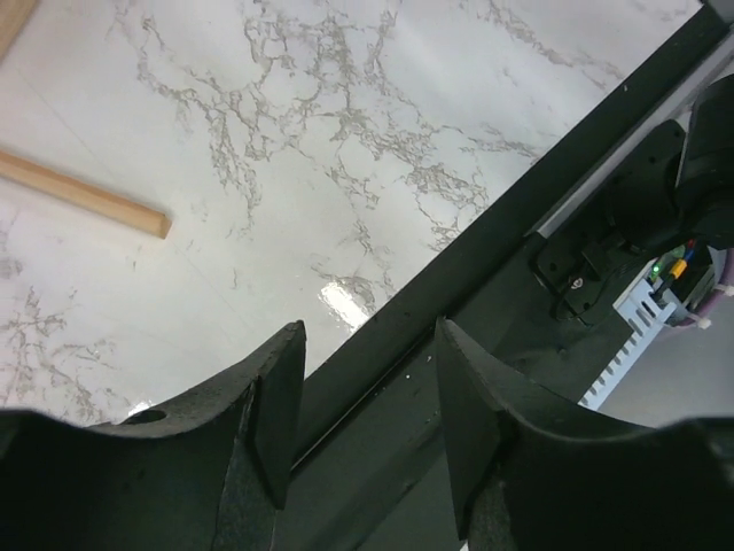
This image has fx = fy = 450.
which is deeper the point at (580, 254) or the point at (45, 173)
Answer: point at (580, 254)
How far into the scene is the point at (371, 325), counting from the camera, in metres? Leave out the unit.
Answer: 0.310
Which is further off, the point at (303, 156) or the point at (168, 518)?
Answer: point at (303, 156)
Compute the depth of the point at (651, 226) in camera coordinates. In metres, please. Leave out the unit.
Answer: 0.314
